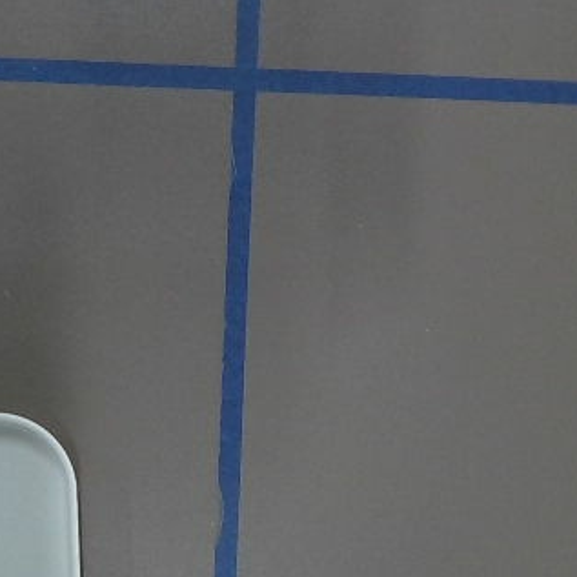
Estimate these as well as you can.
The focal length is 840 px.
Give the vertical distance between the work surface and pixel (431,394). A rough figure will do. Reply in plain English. It's 0 centimeters up.
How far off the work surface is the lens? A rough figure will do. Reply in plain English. It's 38 centimeters up.
